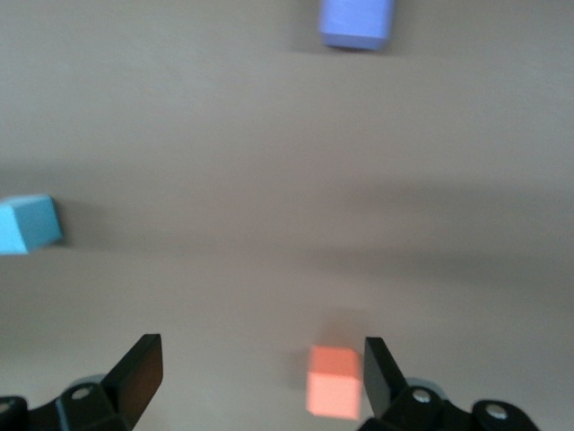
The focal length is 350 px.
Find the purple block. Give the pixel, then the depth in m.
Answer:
(356, 23), 0.322 m

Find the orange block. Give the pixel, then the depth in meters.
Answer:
(334, 382), 0.438 meters

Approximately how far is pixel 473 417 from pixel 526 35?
0.41 m

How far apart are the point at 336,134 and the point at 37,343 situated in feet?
1.81

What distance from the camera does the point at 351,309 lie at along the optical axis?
18.40 inches

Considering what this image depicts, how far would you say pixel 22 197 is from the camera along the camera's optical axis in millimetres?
467

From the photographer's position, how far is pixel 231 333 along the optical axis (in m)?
0.50

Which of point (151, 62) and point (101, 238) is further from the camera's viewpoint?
point (101, 238)

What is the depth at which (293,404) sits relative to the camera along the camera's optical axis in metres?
0.52

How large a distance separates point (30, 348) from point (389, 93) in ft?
2.10

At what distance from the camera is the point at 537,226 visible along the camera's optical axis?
16.18 inches

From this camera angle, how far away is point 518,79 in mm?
369

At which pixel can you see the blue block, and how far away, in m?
[29, 224], 0.433 m

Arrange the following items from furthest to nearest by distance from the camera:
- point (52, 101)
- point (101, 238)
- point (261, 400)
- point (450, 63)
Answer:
point (261, 400)
point (101, 238)
point (52, 101)
point (450, 63)

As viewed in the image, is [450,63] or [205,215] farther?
[205,215]

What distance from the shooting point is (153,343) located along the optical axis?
140 millimetres

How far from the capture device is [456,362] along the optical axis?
18.66 inches

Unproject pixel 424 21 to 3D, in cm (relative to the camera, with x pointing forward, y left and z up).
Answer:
(36.3, -14.3, 20.6)

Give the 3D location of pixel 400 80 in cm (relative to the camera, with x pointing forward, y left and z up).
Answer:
(38.1, -12.3, 15.1)

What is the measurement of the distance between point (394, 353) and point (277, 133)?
0.34 m
